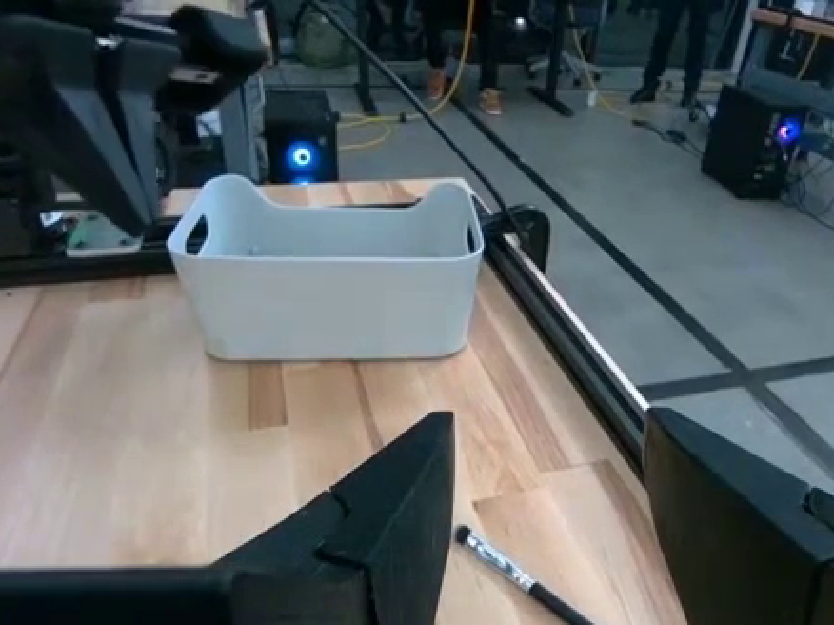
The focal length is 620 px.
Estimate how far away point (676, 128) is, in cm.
426.4
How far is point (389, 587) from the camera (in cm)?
6.6
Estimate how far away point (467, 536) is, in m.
0.310
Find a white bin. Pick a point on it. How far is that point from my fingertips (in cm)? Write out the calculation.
Where the fingertips would meet: pixel (566, 449), depth ≈ 10.9 cm
White bin: pixel (318, 282), depth ≈ 38.2 cm
Forward = object depth - fingertip depth = 38.2 - 10.9 = 27.3 cm
Right of the fingertips ≈ -12.6 cm
Down from the fingertips ≈ -5.6 cm
Straight-line distance = √(forward² + right² + down²) = √(27.3² + (-12.6)² + (-5.6)²) = 30.6 cm
